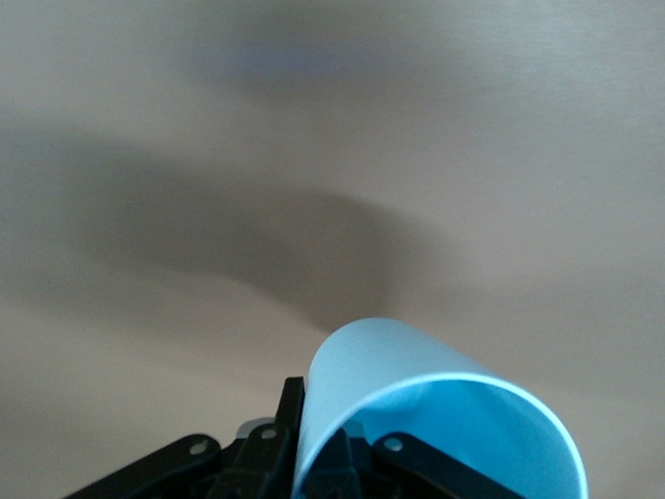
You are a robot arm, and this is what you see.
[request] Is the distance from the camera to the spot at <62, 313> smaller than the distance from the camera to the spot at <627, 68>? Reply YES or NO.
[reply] NO
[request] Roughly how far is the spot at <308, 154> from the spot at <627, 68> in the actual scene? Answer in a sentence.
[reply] The segment joining the spot at <308, 154> and the spot at <627, 68> has a length of 13.5 cm.
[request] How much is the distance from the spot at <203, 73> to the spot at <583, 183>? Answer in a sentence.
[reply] In the real scene, the spot at <203, 73> and the spot at <583, 183> are separated by 18.0 cm, point to point.
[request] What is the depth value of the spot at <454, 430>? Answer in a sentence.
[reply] The estimated depth of the spot at <454, 430> from the camera is 17.5 cm.
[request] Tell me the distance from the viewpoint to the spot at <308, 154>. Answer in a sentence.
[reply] The estimated depth of the spot at <308, 154> from the camera is 19.3 cm.
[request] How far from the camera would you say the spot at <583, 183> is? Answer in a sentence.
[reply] The spot at <583, 183> lies at roughly 18.1 cm from the camera.
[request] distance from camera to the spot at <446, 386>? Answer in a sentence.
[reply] The camera is separated from the spot at <446, 386> by 18.6 cm.
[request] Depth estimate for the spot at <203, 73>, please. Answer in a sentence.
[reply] The estimated depth of the spot at <203, 73> from the camera is 18.2 cm.
